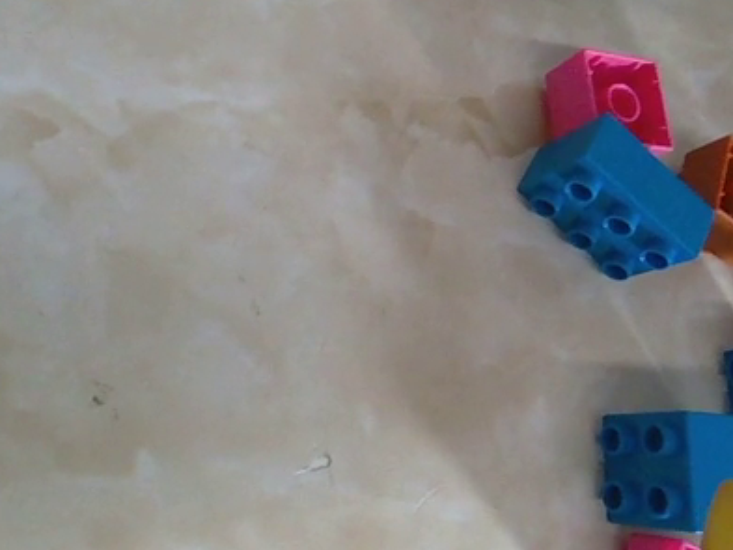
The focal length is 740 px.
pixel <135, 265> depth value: 18 centimetres
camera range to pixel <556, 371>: 23 centimetres
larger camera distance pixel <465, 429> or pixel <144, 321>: Pixel <465, 429>
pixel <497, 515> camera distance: 21 centimetres
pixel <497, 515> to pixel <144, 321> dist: 11 centimetres
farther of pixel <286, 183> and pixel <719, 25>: Pixel <719, 25>
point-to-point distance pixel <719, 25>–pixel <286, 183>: 21 centimetres
